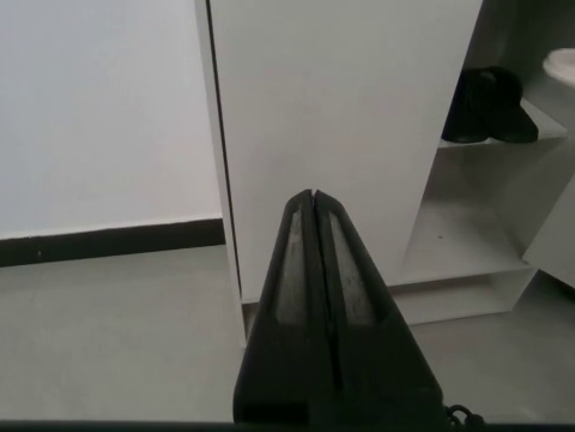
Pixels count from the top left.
the depth at pixel (267,197)? Answer in cm. Return JSON.
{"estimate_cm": 47}
i need the depth for pixel (159,407)
Answer in cm. Return JSON.
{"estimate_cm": 65}
Camera distance of pixel (152,303)? Answer in cm. Return JSON.
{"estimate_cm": 79}
How far do you reckon pixel (156,93) is from pixel (267,197)? Answer in cm. Return JSON.
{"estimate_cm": 34}
Along the viewing direction, how far away is pixel (89,216)? Answer in cm. Return JSON.
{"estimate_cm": 81}
What's the camera's distance to pixel (477,190)? Answer in cm. Return JSON.
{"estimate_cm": 82}
